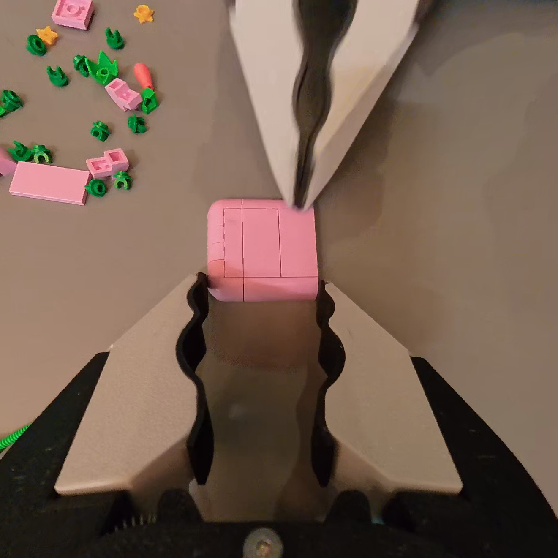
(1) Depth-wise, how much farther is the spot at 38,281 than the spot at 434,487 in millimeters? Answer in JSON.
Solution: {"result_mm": 85}
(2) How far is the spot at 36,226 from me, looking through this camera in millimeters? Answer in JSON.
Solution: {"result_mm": 153}
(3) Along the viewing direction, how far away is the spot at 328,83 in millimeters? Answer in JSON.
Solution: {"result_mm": 129}
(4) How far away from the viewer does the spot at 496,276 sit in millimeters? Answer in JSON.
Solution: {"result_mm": 168}
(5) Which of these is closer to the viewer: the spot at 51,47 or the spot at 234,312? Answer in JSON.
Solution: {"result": "spot at 234,312"}
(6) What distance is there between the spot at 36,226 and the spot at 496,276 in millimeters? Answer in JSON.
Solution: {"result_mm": 215}
